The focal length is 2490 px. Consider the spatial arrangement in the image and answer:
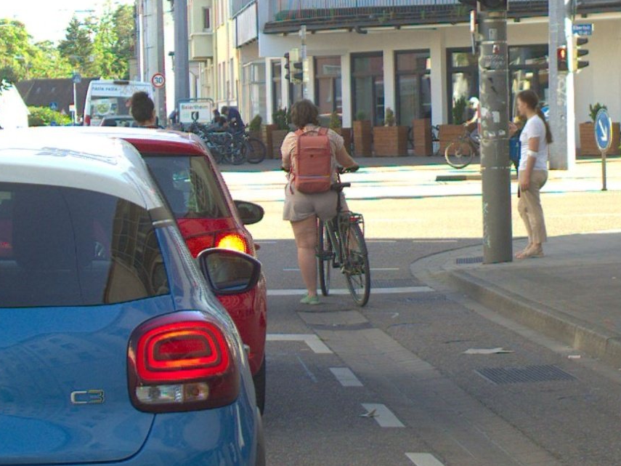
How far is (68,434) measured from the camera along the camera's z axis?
5624 mm

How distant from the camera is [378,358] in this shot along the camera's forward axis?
16.2 meters

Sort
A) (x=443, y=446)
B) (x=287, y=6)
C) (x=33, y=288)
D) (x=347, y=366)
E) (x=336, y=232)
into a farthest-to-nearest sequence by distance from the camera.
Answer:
(x=287, y=6)
(x=336, y=232)
(x=347, y=366)
(x=443, y=446)
(x=33, y=288)

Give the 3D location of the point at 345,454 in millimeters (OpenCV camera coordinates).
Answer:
(160, 1006, 11467)

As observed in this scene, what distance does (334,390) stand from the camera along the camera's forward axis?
1420 centimetres

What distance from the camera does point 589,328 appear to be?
16361 mm

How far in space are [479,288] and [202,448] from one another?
52.0 ft

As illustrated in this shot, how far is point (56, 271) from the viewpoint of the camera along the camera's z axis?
5805mm

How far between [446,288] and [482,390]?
753 centimetres

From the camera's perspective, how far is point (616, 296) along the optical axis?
1835 cm

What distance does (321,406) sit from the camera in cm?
1331

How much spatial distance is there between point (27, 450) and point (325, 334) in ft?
40.0

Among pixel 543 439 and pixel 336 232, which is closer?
pixel 543 439

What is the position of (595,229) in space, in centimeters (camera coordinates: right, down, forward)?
(342, -5, 2991)

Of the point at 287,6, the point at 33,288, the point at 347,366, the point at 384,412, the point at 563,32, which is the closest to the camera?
the point at 33,288

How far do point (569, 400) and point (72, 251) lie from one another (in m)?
7.87

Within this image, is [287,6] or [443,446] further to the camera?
[287,6]

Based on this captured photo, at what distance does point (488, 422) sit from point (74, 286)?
7.25 meters

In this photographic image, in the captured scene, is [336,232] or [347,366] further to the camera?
[336,232]

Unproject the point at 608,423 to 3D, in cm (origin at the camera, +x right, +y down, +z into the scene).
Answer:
(145, 92, 1223)

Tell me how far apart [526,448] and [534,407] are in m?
1.30

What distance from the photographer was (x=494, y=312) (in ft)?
63.6

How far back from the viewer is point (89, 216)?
597 centimetres
